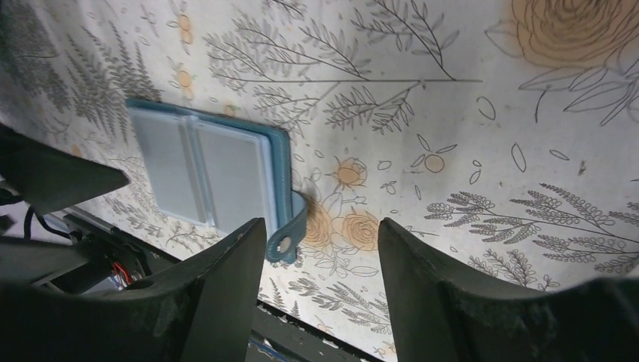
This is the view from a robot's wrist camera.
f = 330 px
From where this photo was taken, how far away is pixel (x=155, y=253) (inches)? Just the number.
15.1

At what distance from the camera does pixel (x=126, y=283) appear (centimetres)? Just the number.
46.0

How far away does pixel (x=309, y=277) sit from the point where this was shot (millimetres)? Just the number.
246

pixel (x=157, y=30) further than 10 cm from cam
Yes

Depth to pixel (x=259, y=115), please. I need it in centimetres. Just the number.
19.9

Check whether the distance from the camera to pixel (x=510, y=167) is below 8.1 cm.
No

